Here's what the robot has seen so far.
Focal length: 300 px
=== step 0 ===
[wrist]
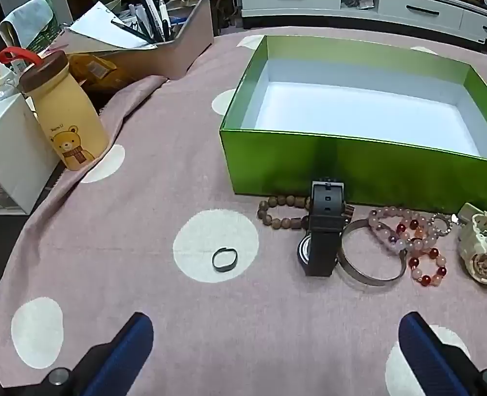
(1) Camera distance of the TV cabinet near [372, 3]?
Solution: The camera sees the TV cabinet near [372, 3] at a depth of 58.4 inches.
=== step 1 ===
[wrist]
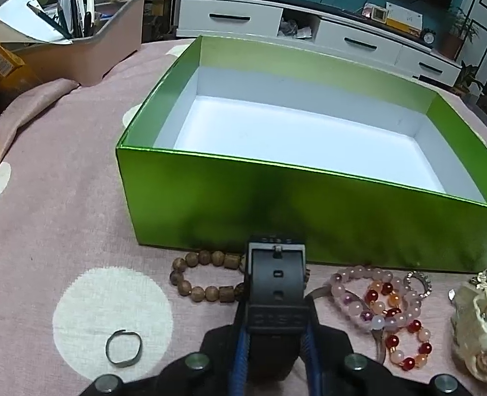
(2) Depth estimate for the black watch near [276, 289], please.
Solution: The z-distance from the camera to the black watch near [276, 289] is 3.7 inches.
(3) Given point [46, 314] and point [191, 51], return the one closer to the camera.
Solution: Comparing point [46, 314] with point [191, 51], the nearer to the camera is point [46, 314].
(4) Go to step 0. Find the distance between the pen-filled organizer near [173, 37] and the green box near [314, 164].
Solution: The direct distance between the pen-filled organizer near [173, 37] and the green box near [314, 164] works out to 13.6 inches.
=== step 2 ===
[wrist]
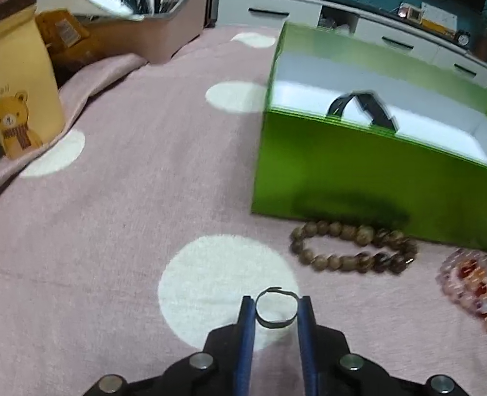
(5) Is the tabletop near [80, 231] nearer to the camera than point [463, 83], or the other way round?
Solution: In this photo, of point [463, 83] and the tabletop near [80, 231], the one closer to the camera is the tabletop near [80, 231].
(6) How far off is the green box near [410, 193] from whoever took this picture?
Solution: Measured from the camera, the green box near [410, 193] is 5.9 inches away.
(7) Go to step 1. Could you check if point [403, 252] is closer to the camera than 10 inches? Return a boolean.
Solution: True
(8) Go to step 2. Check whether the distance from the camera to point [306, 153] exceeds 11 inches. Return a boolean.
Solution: False
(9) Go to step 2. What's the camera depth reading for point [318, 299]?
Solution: The distance between the camera and point [318, 299] comes out to 5.8 inches.
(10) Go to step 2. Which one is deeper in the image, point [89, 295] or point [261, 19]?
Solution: Given point [261, 19] and point [89, 295], the farther one from the lens is point [261, 19].
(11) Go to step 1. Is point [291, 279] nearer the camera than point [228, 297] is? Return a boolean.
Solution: True
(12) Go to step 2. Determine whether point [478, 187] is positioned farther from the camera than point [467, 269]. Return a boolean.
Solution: False
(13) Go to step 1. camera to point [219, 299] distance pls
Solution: From where the picture was taken, point [219, 299] is about 6.3 inches away.
